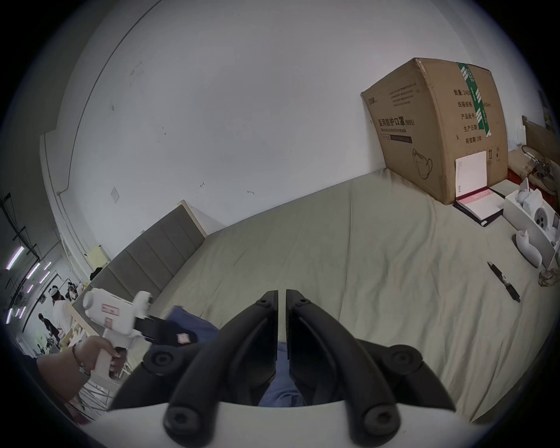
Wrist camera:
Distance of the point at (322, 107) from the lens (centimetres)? 79.8 cm
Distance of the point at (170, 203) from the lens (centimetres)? 130.1 cm
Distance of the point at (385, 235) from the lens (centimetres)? 44.0 cm
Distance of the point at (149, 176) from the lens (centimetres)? 118.9 cm
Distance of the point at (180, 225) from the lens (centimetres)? 114.3 cm
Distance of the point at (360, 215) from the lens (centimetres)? 58.7 cm
